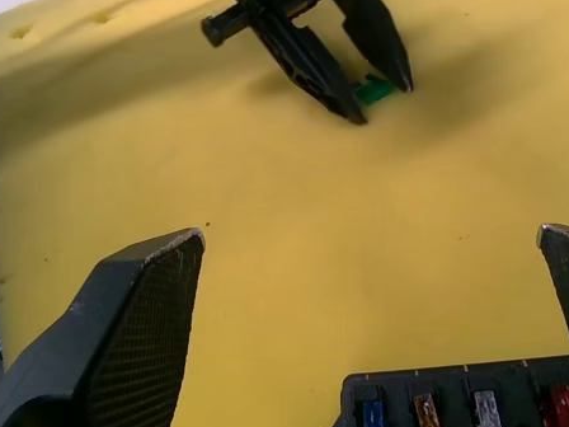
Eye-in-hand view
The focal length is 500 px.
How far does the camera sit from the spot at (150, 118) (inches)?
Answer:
10.5 in.
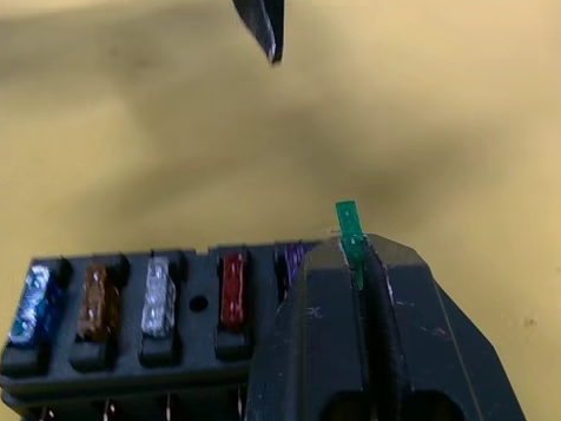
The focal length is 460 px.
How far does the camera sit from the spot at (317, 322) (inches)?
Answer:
2.6 in.
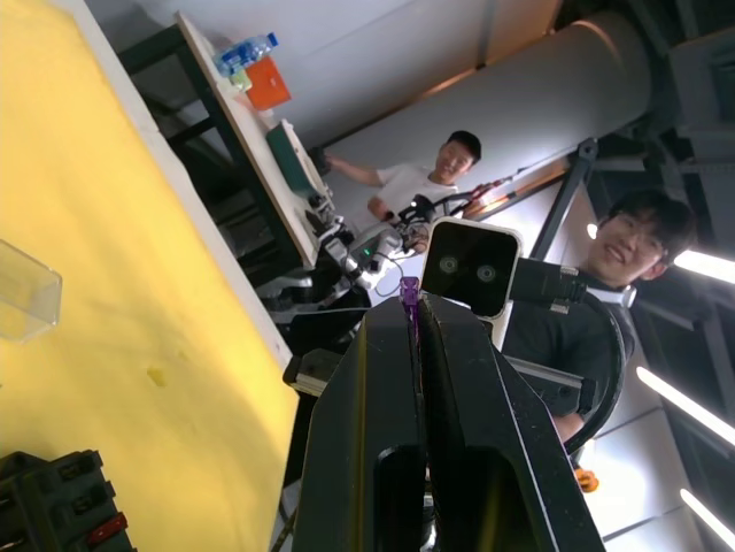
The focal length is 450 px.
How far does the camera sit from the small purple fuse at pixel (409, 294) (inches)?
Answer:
3.8 in.
